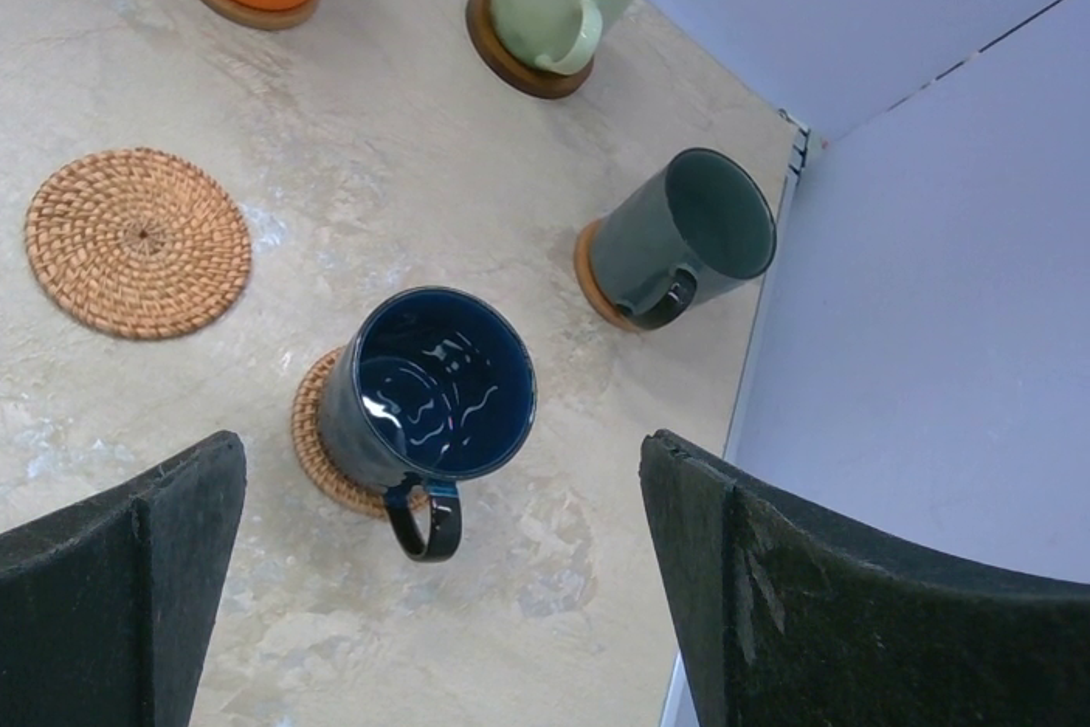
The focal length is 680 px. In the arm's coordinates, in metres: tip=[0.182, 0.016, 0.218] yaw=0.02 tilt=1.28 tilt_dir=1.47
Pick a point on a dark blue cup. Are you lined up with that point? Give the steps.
Dark blue cup: pixel (430, 391)
Where the gripper would land, going straight down: (281, 547)
Gap right in the image ≈ 0.072 m
Gap up in the image ≈ 0.086 m
Image right, in the arm's axes = (cos(yaw), sin(yaw)) = (cos(0.02), sin(0.02)) = (1.000, 0.020)
Image up, in the arm's axes = (-sin(yaw), cos(yaw)) = (-0.020, 1.000)
Move = gap right * image right + gap up * image up = 0.072 * (1.000, 0.020) + 0.086 * (-0.020, 1.000) = (0.070, 0.087) m
New position = tip + move = (0.182, 0.016) + (0.070, 0.087) = (0.252, 0.103) m
Distance to move = sqrt(0.070^2 + 0.087^2) = 0.112 m
Lined up (within 0.02 m)? 0.112 >= 0.02, so no
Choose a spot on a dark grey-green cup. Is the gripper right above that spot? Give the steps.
Dark grey-green cup: pixel (704, 202)
Where the gripper would land, going straight down: (281, 547)
Gap right in the image ≈ 0.242 m
Gap up in the image ≈ 0.222 m
Image right, in the arm's axes = (cos(yaw), sin(yaw)) = (cos(0.02), sin(0.02)) = (1.000, 0.020)
Image up, in the arm's axes = (-sin(yaw), cos(yaw)) = (-0.020, 1.000)
Move = gap right * image right + gap up * image up = 0.242 * (1.000, 0.020) + 0.222 * (-0.020, 1.000) = (0.238, 0.227) m
New position = tip + move = (0.182, 0.016) + (0.238, 0.227) = (0.420, 0.243) m
Distance to move = sqrt(0.238^2 + 0.227^2) = 0.329 m
Lined up (within 0.02 m)? 0.329 >= 0.02, so no
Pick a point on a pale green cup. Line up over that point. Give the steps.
Pale green cup: pixel (549, 24)
Where the gripper would land, going straight down: (281, 547)
Gap right in the image ≈ 0.140 m
Gap up in the image ≈ 0.347 m
Image right, in the arm's axes = (cos(yaw), sin(yaw)) = (cos(0.02), sin(0.02)) = (1.000, 0.020)
Image up, in the arm's axes = (-sin(yaw), cos(yaw)) = (-0.020, 1.000)
Move = gap right * image right + gap up * image up = 0.140 * (1.000, 0.020) + 0.347 * (-0.020, 1.000) = (0.133, 0.350) m
New position = tip + move = (0.182, 0.016) + (0.133, 0.350) = (0.315, 0.366) m
Distance to move = sqrt(0.133^2 + 0.350^2) = 0.374 m
Already lined up (within 0.02 m)? 0.374 >= 0.02, so no
